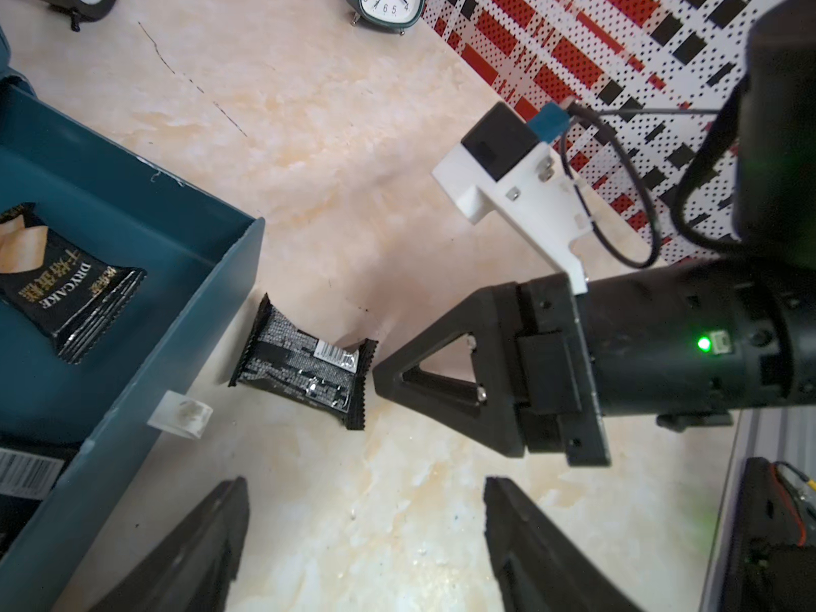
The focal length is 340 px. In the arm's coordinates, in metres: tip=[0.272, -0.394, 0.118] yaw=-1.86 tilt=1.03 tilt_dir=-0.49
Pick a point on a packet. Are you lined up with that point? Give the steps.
Packet: at (288, 364)
Where the gripper would land if lowered straight down: (301, 507)
Error right in the image ~ -0.016 m
Error up in the image ~ 0.065 m
Image right, in the arm's axes = (cos(yaw), sin(yaw)) = (cos(-1.86), sin(-1.86)) = (-0.285, -0.958)
Image up, in the arm's axes = (-sin(yaw), cos(yaw)) = (0.958, -0.285)
Move = error right * image right + error up * image up = -0.016 * (-0.285, -0.958) + 0.065 * (0.958, -0.285) = (0.067, -0.003) m
New position = tip + move = (0.272, -0.394) + (0.067, -0.003) = (0.339, -0.397) m
Length of the move = sqrt(0.067**2 + (-0.003)**2) = 0.067 m
Lined up (within 0.02 m)? 0.067 >= 0.02, so no
